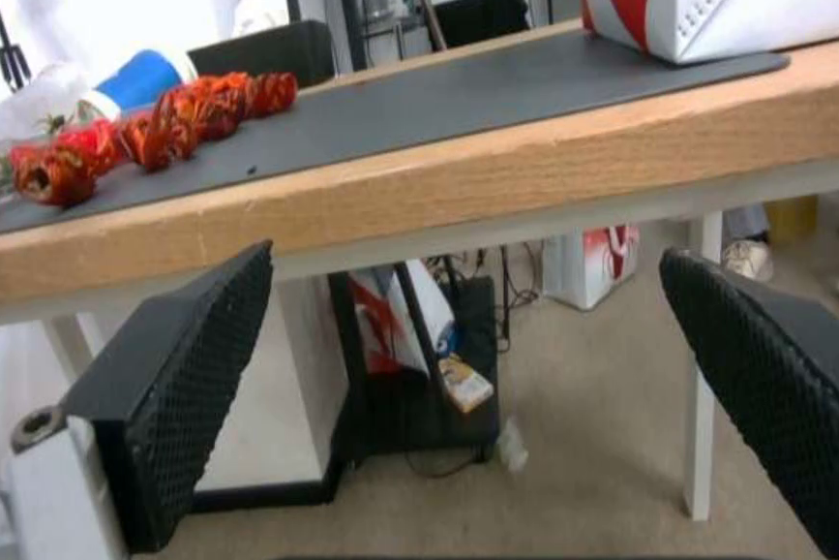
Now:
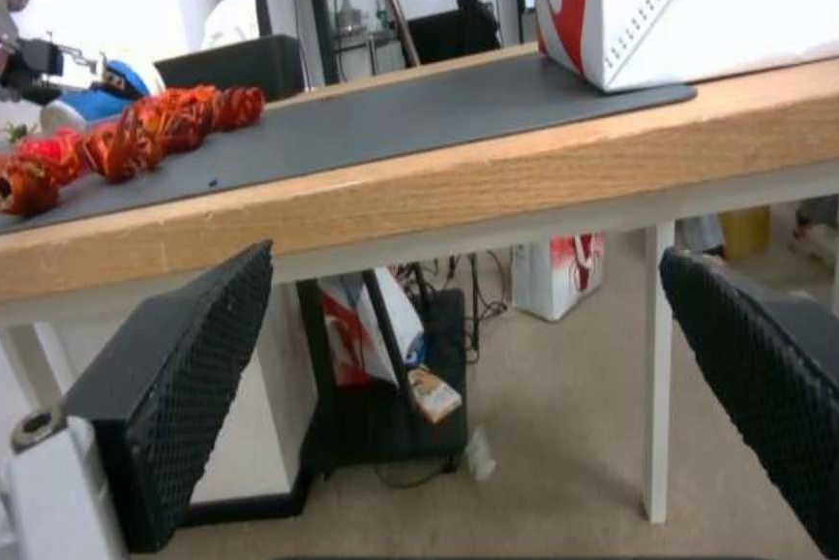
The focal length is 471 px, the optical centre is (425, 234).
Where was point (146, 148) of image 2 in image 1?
[182, 136]
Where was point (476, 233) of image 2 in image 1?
[538, 221]
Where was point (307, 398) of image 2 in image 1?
[338, 387]
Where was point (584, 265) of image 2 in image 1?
[618, 253]
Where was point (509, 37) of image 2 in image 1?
[539, 18]
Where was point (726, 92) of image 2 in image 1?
[828, 58]
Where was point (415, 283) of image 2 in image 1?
[444, 271]
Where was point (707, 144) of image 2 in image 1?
[812, 118]
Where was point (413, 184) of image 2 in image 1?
[470, 168]
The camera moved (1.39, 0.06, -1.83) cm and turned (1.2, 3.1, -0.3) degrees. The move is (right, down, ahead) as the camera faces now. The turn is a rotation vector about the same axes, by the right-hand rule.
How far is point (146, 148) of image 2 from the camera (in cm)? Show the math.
In image 1: (182, 136)
Lens distortion: small, but non-square pixels can throw off triangulation
Estimated depth: about 34.2 cm
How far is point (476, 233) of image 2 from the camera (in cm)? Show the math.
In image 1: (538, 221)
Lens distortion: small
Corrected for the turn = (538, 221) rotated by (-1.2, -3.1, 0.3) degrees = (511, 231)
Disparity in x = 511 - 476 = 35 px
Pixels from centre = 511 - 425 = 86 px
Depth = (focal length * move right - pixels from centre * move ahead) / disparity = (471 * 1.39 - 86 * (-1.83)) / 35 = (654.69 - (-157.38)) / 35 = 812.07 / 35 = 23.2 cm
